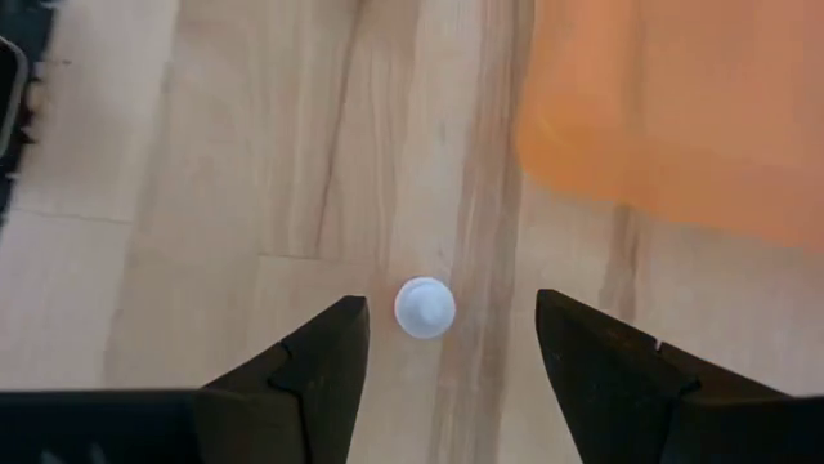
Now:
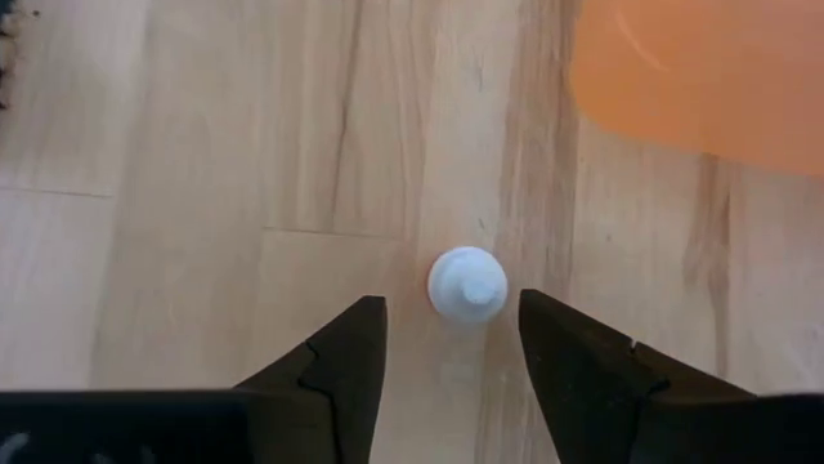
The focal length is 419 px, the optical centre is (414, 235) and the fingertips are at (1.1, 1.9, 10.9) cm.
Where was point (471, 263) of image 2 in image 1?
[428, 290]
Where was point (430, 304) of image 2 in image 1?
[396, 321]
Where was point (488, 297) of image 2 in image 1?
[442, 318]
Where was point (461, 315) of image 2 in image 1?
[420, 331]
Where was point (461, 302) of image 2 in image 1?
[420, 321]
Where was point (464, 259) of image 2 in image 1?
[423, 287]
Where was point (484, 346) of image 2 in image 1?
[439, 357]
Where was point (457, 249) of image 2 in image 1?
[419, 278]
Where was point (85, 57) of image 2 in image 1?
[108, 102]
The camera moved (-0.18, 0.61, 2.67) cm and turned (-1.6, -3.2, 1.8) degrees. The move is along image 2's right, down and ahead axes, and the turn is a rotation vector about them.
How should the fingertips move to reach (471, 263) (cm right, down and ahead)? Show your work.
Match in image 1: (428, 290)
Lens distortion: small
Without the rotation = (428, 290) rotated by (1.6, 3.2, -1.8) degrees = (453, 277)
Disparity in x = 453 - 471 = -18 px
Pixels from centre = 453 - 414 = 39 px
Depth = (focal length * move right - pixels from centre * move ahead) / disparity = (419 * (-0.18) - 39 * 2.67) / (-18) = (-75.42 - 104.13) / (-18) = -179.55 / (-18) = 10.0 cm
Right of the camera = (x - centre x) * depth / focal length = (471 - 414) * 10.0 / 419 = 1.4 cm
Down from the camera = (y - centre y) * depth / focal length = (263 - 235) * 10.0 / 419 = 0.7 cm
From the fingertips = (right, down, depth) - fingertips = (1.4, 0.7, 10.0) - (1.1, 1.9, 10.9) = (0.3, -1.2, -0.9) cm
Between the fingers? maybe
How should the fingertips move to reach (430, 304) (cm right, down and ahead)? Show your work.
Match in image 1: (396, 321)
Lens distortion: small
Without the rotation = (396, 321) rotated by (1.6, 3.2, -1.8) degrees = (422, 309)
Disparity in x = 422 - 430 = -8 px, too small to triangulate
Depth by eye ≈ 12.0 cm
Right of the camera = (x - centre x) * depth / focal length = (430 - 414) * 12.0 / 419 = 0.5 cm
Down from the camera = (y - centre y) * depth / focal length = (304 - 235) * 12.0 / 419 = 2.0 cm
From the fingertips = (right, down, depth) - fingertips = (0.5, 2.0, 12.0) - (1.1, 1.9, 10.9) = (-0.6, 0.1, 1.1) cm
Between the fingers? maybe
